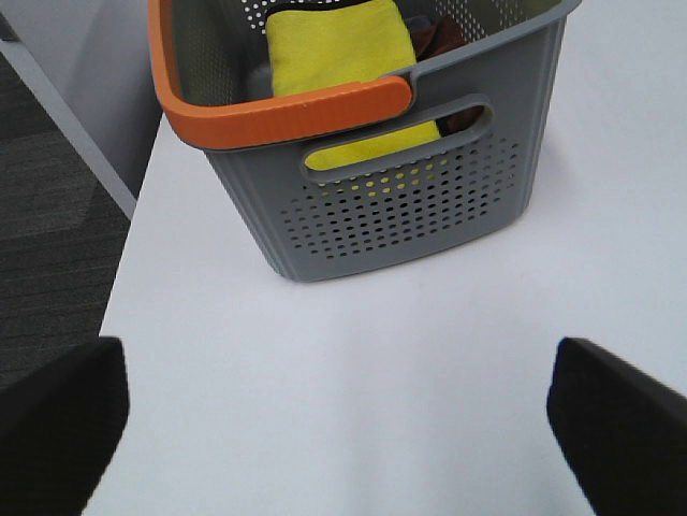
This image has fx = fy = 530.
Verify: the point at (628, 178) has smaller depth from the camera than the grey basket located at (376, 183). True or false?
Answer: false
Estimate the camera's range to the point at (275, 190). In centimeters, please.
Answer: about 33.8 cm
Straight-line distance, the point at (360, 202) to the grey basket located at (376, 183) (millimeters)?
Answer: about 20 mm
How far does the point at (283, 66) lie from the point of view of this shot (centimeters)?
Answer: about 51.7 cm
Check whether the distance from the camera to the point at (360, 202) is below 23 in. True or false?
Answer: true
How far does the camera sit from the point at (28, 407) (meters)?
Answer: about 0.086 m
